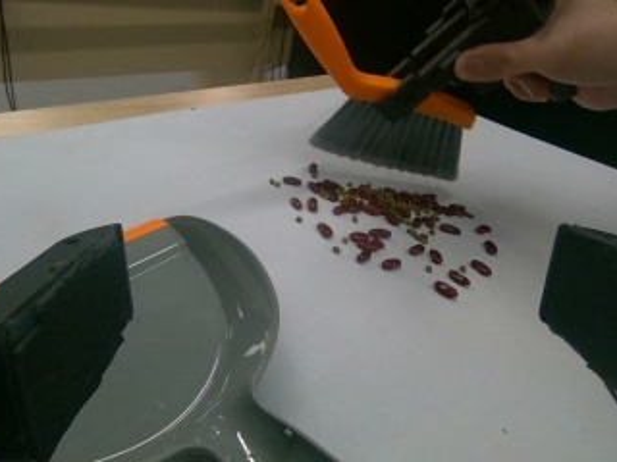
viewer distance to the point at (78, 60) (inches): 53.3
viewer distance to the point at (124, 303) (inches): 3.3
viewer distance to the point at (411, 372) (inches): 8.9
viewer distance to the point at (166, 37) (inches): 59.3
